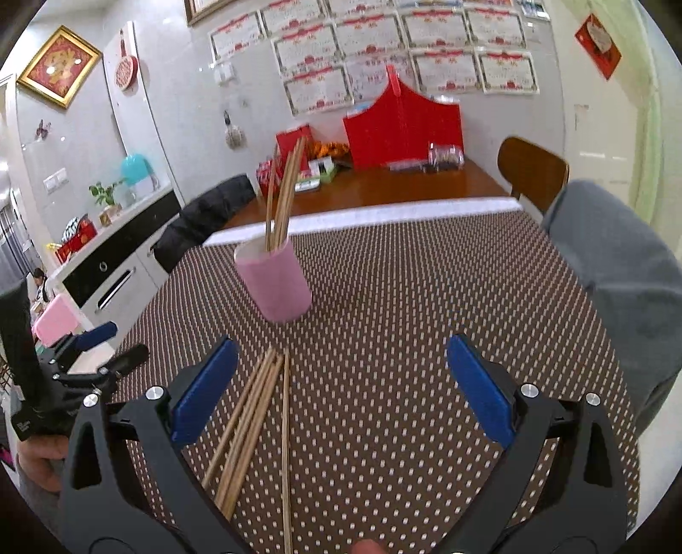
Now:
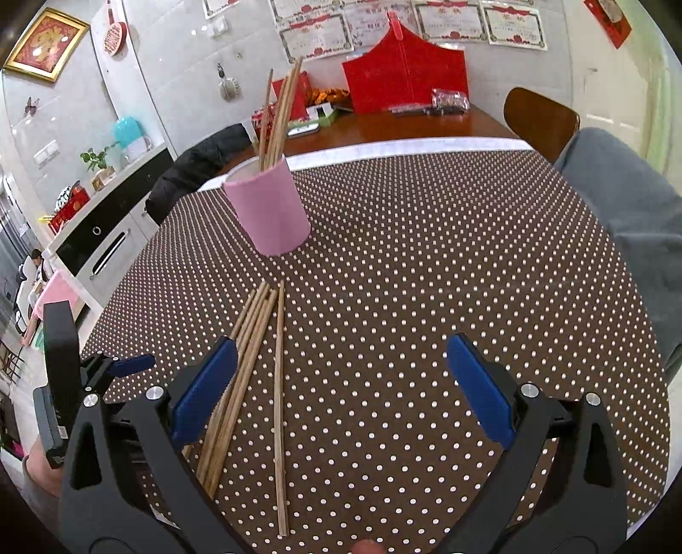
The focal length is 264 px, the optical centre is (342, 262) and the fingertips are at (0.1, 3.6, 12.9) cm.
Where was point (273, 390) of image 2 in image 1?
[281, 440]
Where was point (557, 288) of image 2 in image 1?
[541, 351]
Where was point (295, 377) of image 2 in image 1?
[299, 431]
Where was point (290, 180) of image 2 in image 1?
[293, 253]
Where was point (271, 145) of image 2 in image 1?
[276, 225]
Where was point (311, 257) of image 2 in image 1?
[312, 326]
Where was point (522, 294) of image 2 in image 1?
[510, 360]
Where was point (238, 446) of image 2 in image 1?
[250, 485]
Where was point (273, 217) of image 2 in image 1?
[279, 292]
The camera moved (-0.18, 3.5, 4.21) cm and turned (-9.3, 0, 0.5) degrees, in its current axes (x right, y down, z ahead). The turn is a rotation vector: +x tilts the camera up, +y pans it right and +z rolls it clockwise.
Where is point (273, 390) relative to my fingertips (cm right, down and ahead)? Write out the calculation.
Same point in image 1: (281, 440)
Lens distortion: too large to triangulate
Estimated depth ≈ 19.8 cm
Right of the camera ≈ -5.8 cm
Down from the camera ≈ 10.8 cm
Offset = (right, down, depth) - fingertips = (-5.8, 10.8, 19.8) - (0.1, 3.6, 12.9) = (-5.9, 7.2, 6.9) cm
If I closed now, would that point be between the fingertips? no
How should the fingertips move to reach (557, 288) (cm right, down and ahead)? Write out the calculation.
Same point in image 1: (541, 351)
Lens distortion: too large to triangulate
Estimated depth ≈ 19.0 cm
Right of the camera ≈ 20.7 cm
Down from the camera ≈ 2.5 cm
Offset = (right, down, depth) - fingertips = (20.7, 2.5, 19.0) - (0.1, 3.6, 12.9) = (20.6, -1.1, 6.1) cm
If I closed now, would that point be between the fingertips? no
